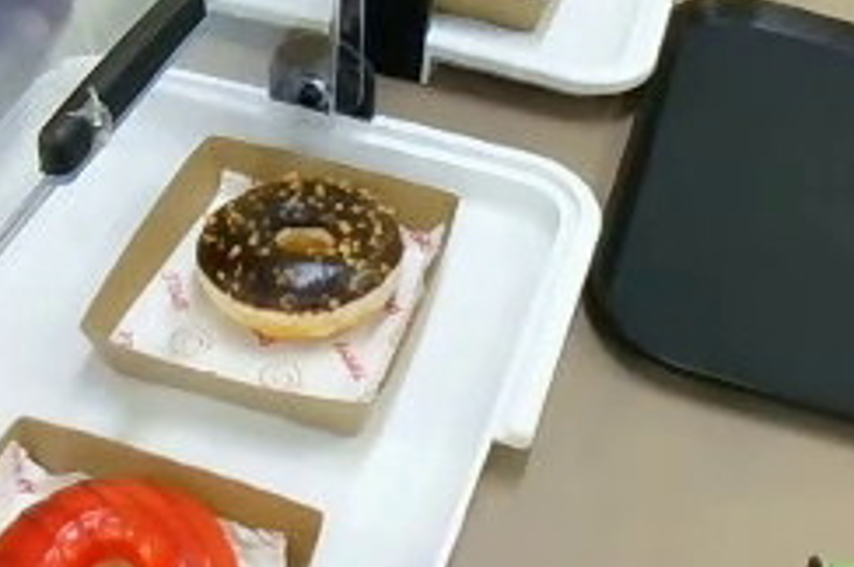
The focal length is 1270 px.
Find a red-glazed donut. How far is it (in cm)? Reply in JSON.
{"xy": [134, 547], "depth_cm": 43.6}
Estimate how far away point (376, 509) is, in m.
0.496
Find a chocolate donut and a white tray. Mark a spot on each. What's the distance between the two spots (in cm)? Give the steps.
Chocolate donut: at (299, 257), depth ~ 56.2 cm
White tray: at (593, 47), depth ~ 74.5 cm
Difference across the image ~ 20.6 cm
Depth difference = 74.5 - 56.2 = 18.3 cm
Straight-line distance = sqrt(difference across the image**2 + depth difference**2) = sqrt(20.6**2 + 18.3**2) = 27.6 cm
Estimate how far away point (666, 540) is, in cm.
49.5
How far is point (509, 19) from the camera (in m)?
0.755
